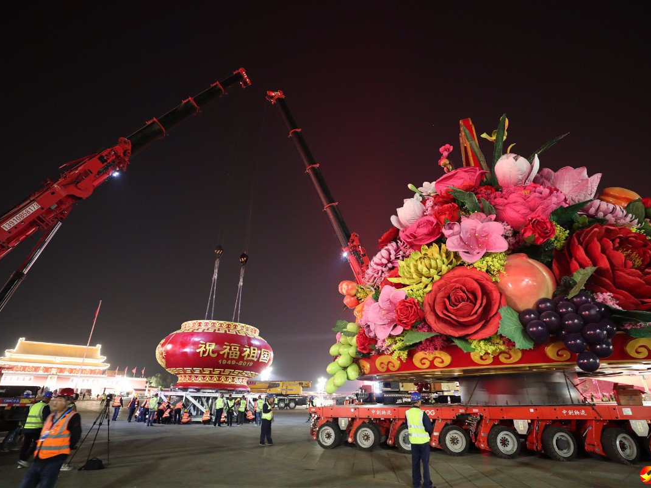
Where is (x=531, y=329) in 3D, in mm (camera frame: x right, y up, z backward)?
(1786, -744, -2830)

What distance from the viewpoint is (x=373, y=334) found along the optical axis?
403 cm

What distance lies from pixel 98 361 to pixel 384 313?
6768cm

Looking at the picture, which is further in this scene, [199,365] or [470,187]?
[199,365]

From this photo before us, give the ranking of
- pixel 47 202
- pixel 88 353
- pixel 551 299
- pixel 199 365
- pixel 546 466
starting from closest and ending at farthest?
1. pixel 551 299
2. pixel 546 466
3. pixel 47 202
4. pixel 199 365
5. pixel 88 353

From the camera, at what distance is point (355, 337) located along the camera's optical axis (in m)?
4.38

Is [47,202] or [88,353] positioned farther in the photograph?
[88,353]

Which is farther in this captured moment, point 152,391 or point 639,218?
point 152,391

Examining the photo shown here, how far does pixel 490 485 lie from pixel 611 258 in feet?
17.3

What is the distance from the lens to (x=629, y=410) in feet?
24.0

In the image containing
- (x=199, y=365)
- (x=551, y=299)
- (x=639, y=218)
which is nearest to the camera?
(x=551, y=299)

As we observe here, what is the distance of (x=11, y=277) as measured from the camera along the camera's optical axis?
49.0ft

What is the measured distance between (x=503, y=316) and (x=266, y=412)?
11.2 meters

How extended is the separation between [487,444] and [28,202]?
742 inches

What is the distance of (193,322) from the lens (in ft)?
65.9

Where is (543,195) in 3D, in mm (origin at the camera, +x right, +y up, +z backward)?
(2234, 494, -3336)

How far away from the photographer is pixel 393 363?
3951 mm

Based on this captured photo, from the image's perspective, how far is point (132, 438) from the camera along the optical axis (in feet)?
45.5

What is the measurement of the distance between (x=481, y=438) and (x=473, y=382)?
307cm

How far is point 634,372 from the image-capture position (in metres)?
5.48

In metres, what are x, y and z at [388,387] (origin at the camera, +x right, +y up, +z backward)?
(4.57, -10.21, -23.69)

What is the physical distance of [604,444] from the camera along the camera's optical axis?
24.7 feet

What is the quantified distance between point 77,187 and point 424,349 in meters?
18.0
